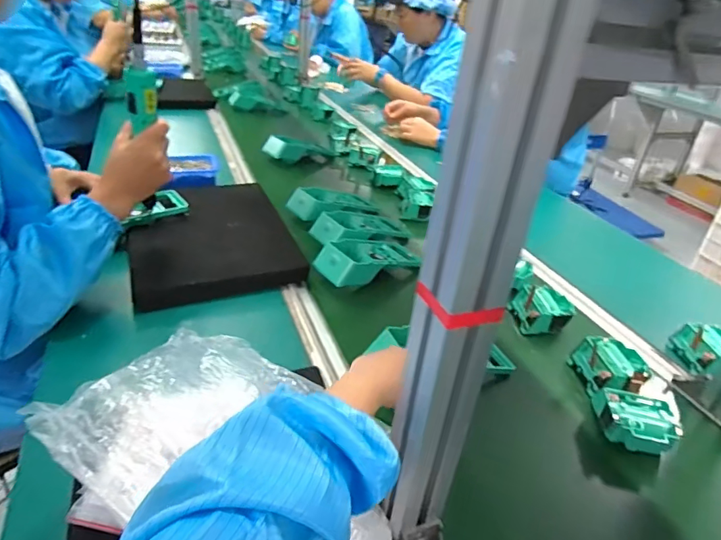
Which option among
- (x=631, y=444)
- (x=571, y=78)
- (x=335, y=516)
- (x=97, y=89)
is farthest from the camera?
(x=97, y=89)

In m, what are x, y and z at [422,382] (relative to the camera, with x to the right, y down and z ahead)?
(0.042, 0.075, 0.316)

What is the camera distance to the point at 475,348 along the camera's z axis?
11.78 inches

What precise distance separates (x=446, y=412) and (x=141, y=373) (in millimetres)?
308

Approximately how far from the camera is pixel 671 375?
62.3 centimetres

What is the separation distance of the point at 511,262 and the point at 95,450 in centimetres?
35.3

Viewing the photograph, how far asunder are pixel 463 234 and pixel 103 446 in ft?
1.14

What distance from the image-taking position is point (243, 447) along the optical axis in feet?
0.92

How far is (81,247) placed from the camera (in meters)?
0.61

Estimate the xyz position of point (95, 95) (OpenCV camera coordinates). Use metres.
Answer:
(-0.811, -0.536, 1.465)

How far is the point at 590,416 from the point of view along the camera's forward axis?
1.857 feet

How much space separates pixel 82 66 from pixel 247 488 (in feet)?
5.04

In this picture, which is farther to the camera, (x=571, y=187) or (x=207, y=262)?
(x=571, y=187)

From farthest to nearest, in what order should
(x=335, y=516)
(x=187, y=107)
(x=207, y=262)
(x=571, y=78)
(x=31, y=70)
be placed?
(x=187, y=107), (x=31, y=70), (x=207, y=262), (x=335, y=516), (x=571, y=78)

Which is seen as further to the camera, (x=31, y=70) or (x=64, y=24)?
(x=64, y=24)

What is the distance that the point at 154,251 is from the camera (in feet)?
2.31

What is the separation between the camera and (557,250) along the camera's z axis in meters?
1.40

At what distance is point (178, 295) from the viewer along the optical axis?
0.66 m

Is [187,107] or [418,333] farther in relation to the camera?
[187,107]

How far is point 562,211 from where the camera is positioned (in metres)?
1.36

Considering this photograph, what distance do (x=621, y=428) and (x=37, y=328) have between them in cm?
70.1

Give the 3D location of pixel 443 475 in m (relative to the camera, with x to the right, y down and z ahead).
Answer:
(0.065, 0.160, 0.366)

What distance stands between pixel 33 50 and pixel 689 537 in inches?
68.98
